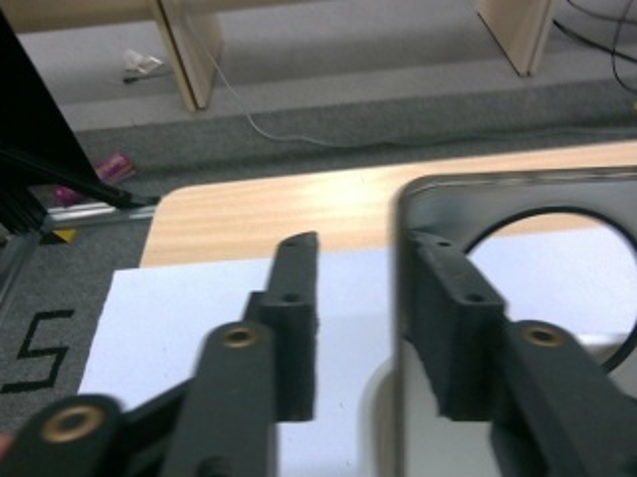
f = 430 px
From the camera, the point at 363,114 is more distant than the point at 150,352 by 125.3 centimeters.
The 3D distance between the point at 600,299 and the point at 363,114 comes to 134.5 centimeters.
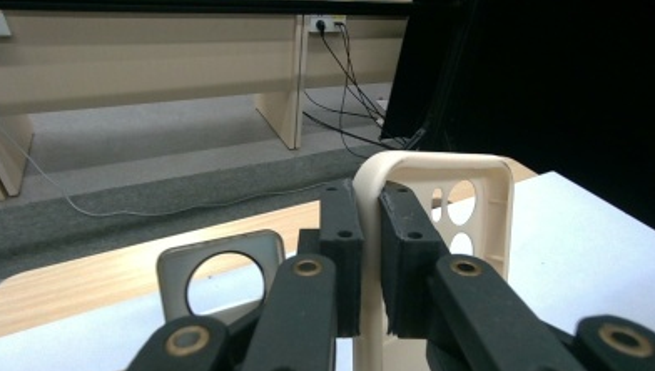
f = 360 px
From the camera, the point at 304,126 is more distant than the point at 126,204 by 67.7 centimeters.
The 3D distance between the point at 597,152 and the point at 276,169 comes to 125.5 centimeters.
